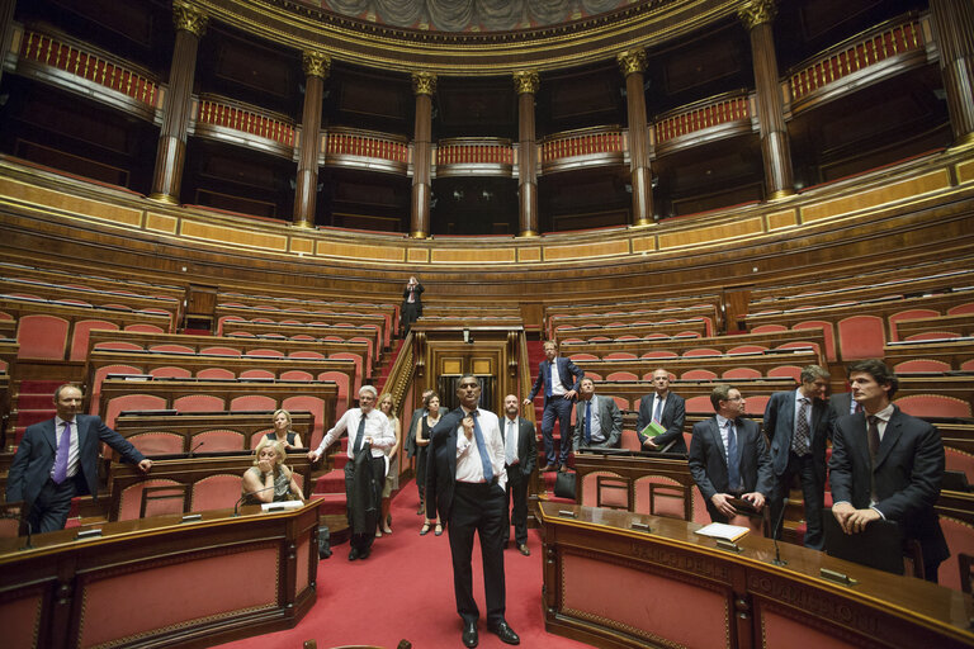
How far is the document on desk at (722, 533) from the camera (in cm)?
186.0
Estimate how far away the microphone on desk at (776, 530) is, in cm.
156.5
